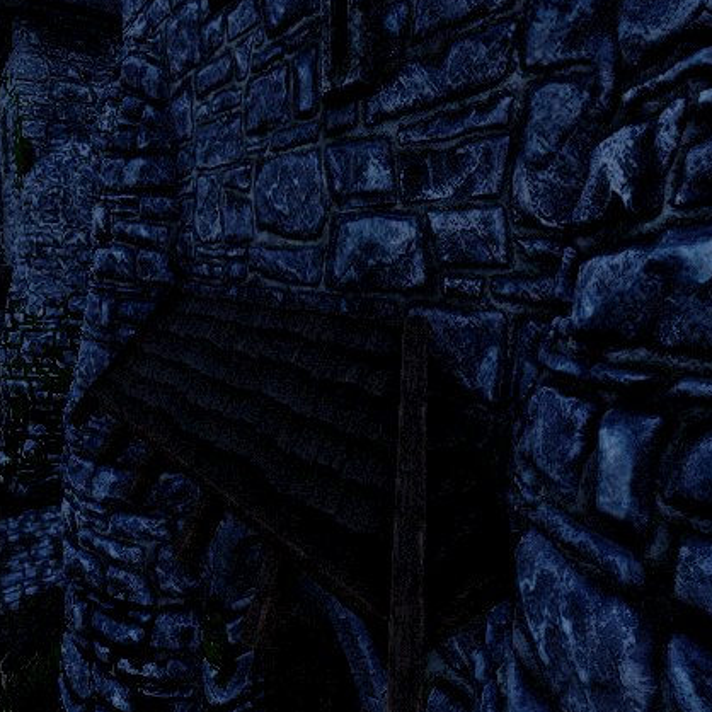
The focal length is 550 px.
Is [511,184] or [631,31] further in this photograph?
[511,184]

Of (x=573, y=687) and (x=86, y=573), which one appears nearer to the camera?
(x=573, y=687)

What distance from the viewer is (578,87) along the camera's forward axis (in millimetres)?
2529

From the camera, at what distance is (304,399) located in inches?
157

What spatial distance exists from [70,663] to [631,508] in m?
8.86

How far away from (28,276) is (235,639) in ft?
44.8

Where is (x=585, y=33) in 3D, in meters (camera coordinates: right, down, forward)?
(1.15, -1.61, 2.45)

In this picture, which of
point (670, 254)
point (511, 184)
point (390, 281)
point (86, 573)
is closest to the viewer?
point (670, 254)

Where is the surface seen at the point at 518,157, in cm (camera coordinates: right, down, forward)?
(92, -112, 287)

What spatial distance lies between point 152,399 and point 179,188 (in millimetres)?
2795

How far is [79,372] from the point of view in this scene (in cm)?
822

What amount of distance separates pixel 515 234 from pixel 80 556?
7642 millimetres

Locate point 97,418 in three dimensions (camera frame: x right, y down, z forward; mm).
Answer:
(-3486, 778, 7961)

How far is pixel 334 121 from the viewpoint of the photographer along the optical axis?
4171 mm

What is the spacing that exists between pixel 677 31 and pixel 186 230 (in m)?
6.02

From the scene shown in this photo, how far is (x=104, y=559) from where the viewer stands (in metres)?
7.93

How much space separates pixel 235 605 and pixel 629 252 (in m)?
6.50

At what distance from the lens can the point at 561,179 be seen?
2691 mm

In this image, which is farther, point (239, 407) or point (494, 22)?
point (239, 407)

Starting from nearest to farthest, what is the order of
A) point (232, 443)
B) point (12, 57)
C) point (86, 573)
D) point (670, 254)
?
point (670, 254) < point (232, 443) < point (86, 573) < point (12, 57)

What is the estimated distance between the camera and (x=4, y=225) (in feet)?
68.5

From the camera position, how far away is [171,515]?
764cm

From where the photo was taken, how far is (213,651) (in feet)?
23.2
